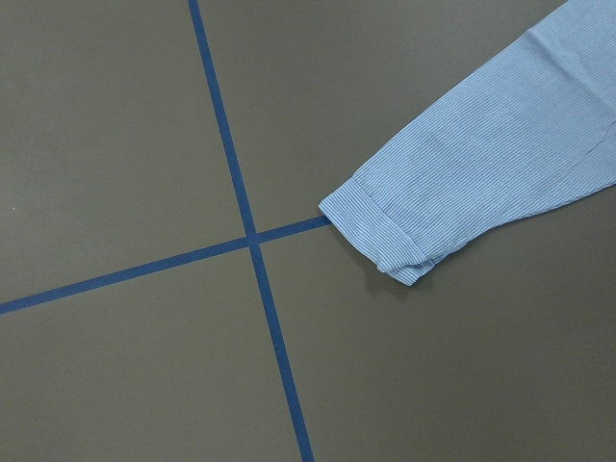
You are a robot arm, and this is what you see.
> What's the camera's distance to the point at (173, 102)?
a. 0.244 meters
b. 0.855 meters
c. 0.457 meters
c. 0.457 meters
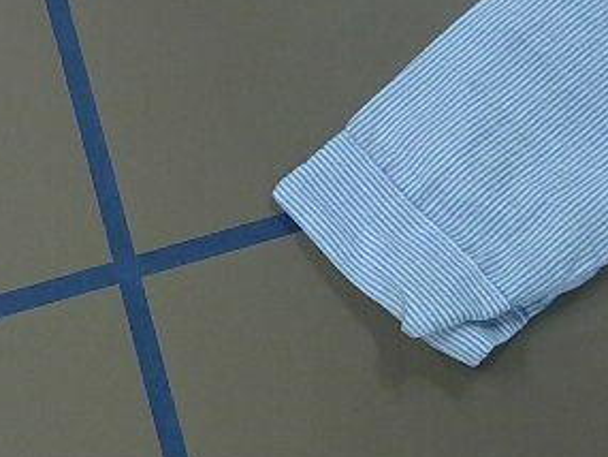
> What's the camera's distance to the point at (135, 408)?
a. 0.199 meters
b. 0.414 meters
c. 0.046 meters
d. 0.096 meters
b. 0.414 meters
